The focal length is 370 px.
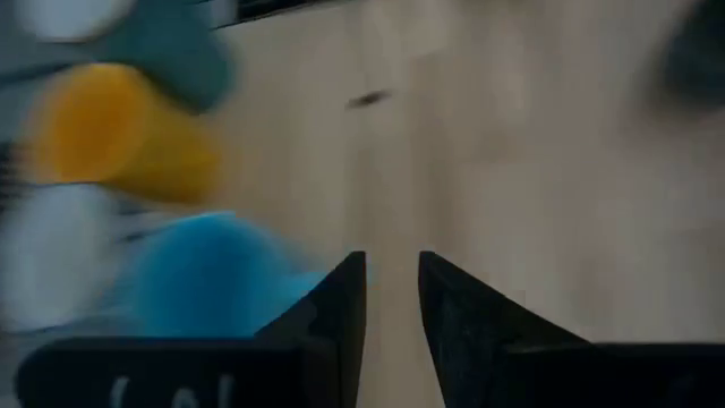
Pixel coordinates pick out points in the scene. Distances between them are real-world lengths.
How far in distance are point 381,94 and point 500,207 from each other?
0.658ft

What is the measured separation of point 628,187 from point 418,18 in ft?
1.03

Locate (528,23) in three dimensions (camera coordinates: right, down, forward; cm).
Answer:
(19.4, -21.9, 43.1)

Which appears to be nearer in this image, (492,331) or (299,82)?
(492,331)

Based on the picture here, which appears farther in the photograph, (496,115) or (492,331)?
(496,115)

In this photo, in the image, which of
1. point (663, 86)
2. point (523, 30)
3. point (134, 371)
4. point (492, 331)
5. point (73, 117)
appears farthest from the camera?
point (523, 30)

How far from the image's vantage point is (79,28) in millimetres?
229

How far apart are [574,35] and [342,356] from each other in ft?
1.58

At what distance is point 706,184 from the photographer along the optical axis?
349 mm

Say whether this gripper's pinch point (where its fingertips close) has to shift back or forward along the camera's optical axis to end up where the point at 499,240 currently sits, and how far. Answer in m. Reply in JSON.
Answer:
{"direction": "forward", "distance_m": 0.277}

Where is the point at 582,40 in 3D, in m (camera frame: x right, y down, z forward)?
(0.246, -0.189, 0.410)

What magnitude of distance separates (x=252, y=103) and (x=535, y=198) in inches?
15.09

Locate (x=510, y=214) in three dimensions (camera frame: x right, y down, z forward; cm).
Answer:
(15.4, 0.7, 38.9)

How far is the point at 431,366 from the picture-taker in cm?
37.6

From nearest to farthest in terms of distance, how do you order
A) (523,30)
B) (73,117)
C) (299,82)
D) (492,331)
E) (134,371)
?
(134,371) < (492,331) < (73,117) < (523,30) < (299,82)

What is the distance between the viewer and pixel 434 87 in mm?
444

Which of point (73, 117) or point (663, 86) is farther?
point (663, 86)

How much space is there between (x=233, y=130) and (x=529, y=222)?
394 mm

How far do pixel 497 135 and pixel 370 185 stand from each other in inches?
6.08

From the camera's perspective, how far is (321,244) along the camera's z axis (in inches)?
17.19

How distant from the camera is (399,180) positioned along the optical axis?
429 millimetres

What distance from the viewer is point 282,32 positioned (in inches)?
20.57

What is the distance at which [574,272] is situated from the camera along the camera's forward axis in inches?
14.22

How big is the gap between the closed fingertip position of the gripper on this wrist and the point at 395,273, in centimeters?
30.3

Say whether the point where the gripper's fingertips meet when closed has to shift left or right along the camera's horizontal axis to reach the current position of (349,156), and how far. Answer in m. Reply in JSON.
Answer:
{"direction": "left", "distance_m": 0.029}

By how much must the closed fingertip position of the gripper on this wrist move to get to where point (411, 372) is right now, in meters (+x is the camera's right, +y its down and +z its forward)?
(0.039, 0.152, 0.270)

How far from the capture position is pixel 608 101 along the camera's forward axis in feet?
1.27
